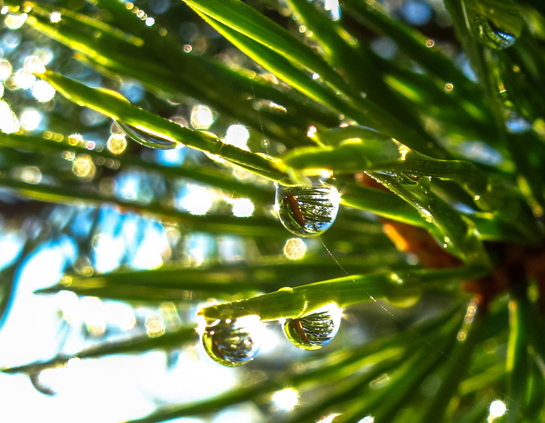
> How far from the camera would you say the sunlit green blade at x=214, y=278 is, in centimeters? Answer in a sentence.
The z-distance from the camera to the sunlit green blade at x=214, y=278 is 5.6 cm.
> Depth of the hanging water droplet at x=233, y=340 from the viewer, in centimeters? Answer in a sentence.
From the lens, the hanging water droplet at x=233, y=340 is about 3.8 cm away.
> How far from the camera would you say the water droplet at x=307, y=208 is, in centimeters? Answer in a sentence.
From where the picture was taken, the water droplet at x=307, y=208 is about 3.9 cm away.
